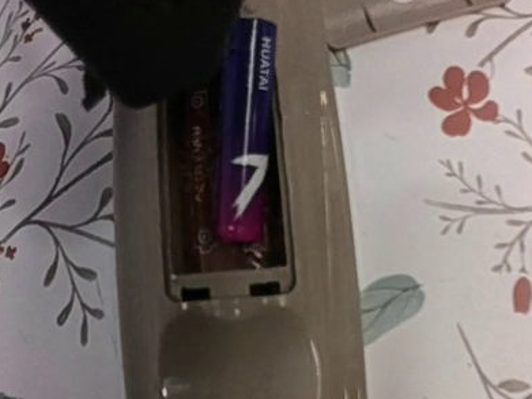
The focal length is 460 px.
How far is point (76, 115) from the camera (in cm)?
12.0
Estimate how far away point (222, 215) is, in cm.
8.6
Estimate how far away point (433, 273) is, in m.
0.10
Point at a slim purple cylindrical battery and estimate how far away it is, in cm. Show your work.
Pixel: (249, 63)
Endpoints: (243, 243), (251, 20)
Size in the image = √((251 - 243)² + (243 - 20)²) = 223 px
Real size ≈ 4.3 cm
Distance = focal length × real size / size in the image = 460 × 4.3 / 223 = 8.9 cm
